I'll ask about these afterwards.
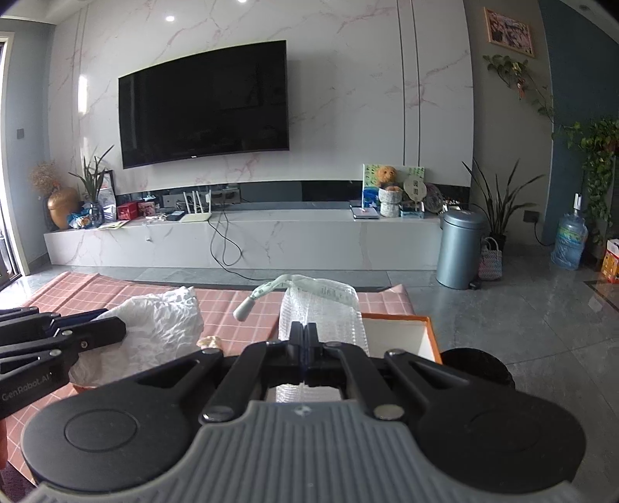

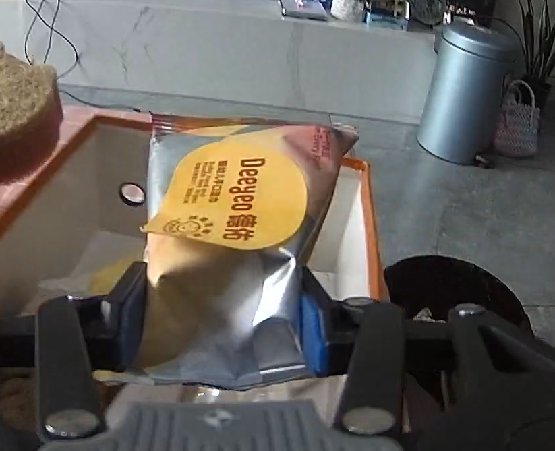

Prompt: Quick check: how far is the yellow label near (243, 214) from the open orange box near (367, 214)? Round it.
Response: About 0.2 meters.

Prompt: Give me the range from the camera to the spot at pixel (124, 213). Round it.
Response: The spot at pixel (124, 213) sits about 0.4 meters away.

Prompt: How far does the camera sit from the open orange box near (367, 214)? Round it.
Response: Around 0.3 meters.

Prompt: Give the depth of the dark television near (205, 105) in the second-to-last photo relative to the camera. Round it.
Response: Approximately 1.5 meters.

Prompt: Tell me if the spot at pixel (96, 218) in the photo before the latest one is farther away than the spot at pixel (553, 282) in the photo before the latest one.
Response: yes

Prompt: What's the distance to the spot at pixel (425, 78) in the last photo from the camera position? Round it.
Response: Somewhere near 1.6 meters.

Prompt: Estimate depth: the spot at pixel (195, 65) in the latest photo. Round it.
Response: Estimated at 1.6 meters.

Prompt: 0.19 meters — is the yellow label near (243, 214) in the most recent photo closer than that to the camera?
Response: yes

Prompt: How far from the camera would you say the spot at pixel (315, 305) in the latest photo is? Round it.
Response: Close to 0.1 meters.

